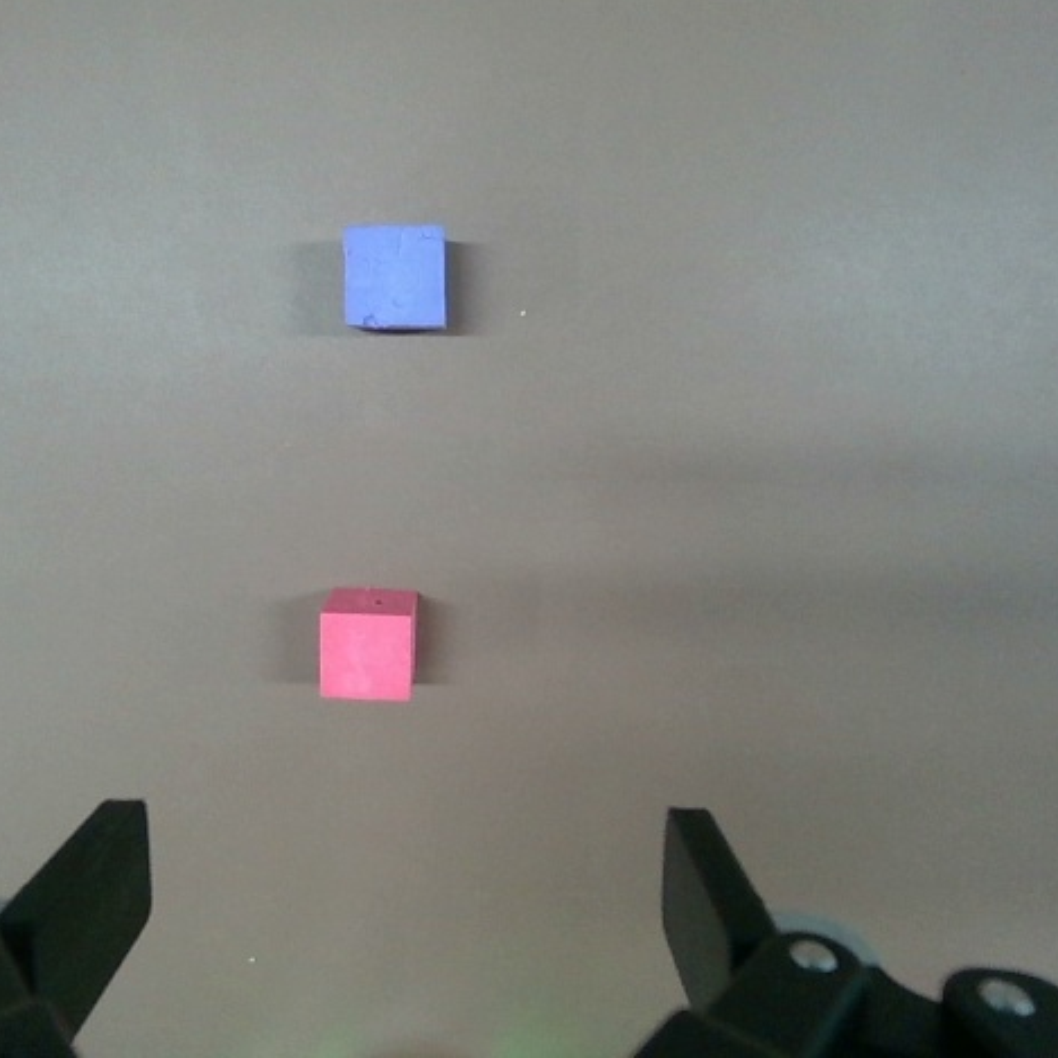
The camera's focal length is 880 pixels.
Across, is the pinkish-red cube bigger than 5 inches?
no
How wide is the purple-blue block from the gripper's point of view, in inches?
The breadth of the purple-blue block is about 2.3 inches.
